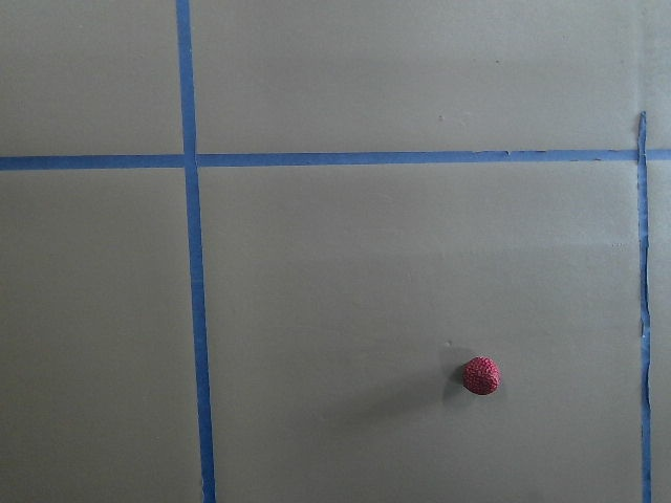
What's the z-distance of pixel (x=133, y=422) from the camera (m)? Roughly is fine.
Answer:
0.37 meters
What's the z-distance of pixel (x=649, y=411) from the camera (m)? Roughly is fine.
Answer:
0.45 meters
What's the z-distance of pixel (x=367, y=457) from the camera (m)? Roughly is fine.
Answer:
0.40 meters
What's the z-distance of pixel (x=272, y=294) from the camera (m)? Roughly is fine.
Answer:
0.39 meters
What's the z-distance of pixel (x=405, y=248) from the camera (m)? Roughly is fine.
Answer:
0.41 meters
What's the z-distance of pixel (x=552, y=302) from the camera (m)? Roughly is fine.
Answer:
0.43 meters
